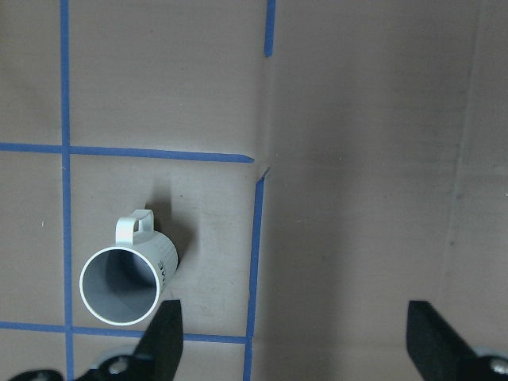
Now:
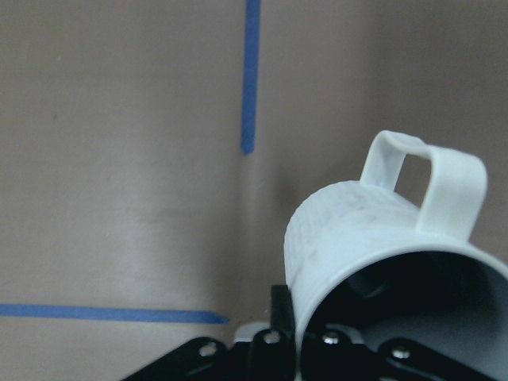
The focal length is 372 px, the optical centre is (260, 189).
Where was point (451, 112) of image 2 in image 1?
[365, 57]
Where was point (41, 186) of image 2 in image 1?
[113, 94]
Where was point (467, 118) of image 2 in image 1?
[375, 62]
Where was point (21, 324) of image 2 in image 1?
[93, 185]
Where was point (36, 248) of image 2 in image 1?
[107, 134]
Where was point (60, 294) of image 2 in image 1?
[120, 166]
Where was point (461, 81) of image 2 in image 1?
[371, 39]
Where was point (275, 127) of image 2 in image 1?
[259, 62]
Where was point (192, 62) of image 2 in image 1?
[211, 20]
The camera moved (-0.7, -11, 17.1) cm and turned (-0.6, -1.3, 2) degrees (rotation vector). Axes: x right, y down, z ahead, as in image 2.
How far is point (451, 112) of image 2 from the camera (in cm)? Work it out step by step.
Same point in image 1: (365, 57)
Lens distortion: small
With the camera's turn undone = (365, 57) rotated by (0.6, 1.3, -2) degrees = (370, 48)
Disparity in x = 370 - 451 = -81 px
Pixels from centre = 370 - 260 = 110 px
Depth = (focal length · move right - pixels from centre · move ahead) / disparity = (372 · (-0.7) - 110 · 17.1) / (-81) = (-260.4 - 1881) / (-81) = -2141.4 / (-81) = 26.4 cm
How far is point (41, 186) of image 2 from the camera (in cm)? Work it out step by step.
Same point in image 1: (113, 94)
Lens distortion: small
With the camera's turn undone = (113, 94) rotated by (0.6, 1.3, -2) degrees = (119, 96)
Disparity in y = 96 - 186 = -90 px
Pixels from centre = 96 - 189 = -93 px
Depth = (focal length · move down - pixels from centre · move ahead) / disparity = (372 · (-11) - (-93) · 17.1) / (-90) = (-4092 - (-1590.3)) / (-90) = -2501.7 / (-90) = 27.8 cm
